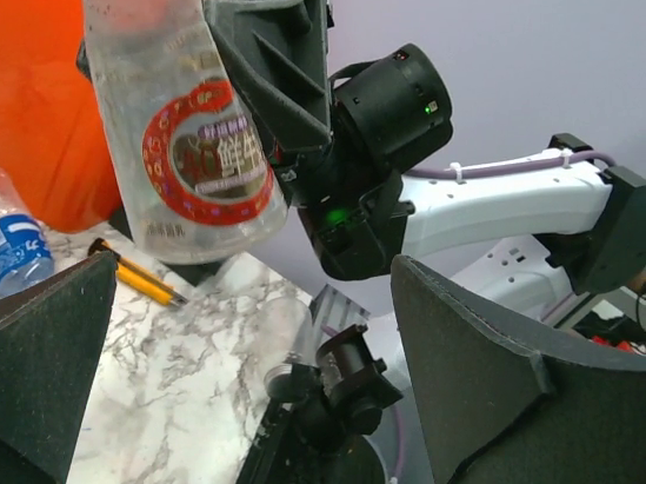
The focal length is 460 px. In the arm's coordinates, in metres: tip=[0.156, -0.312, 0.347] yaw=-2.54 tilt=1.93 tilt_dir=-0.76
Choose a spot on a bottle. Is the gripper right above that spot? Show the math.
Bottle: pixel (8, 243)
Spot straight below the gripper: (252, 265)
Error right in the image ≈ -0.155 m
Error up in the image ≈ 0.276 m
Image right, in the arm's axes = (cos(yaw), sin(yaw)) = (cos(-2.54), sin(-2.54)) = (-0.824, -0.566)
Image up, in the arm's axes = (-sin(yaw), cos(yaw)) = (0.566, -0.824)
Move = error right · image right + error up · image up = -0.155 · (-0.824, -0.566) + 0.276 · (0.566, -0.824) = (0.284, -0.140) m
Target = tip + move = (0.156, -0.312) + (0.284, -0.140) = (0.440, -0.452) m
Length of the move = √(0.284² + (-0.140)²) = 0.317 m
Lined up (within 0.02 m)? 0.317 ≥ 0.02, so no
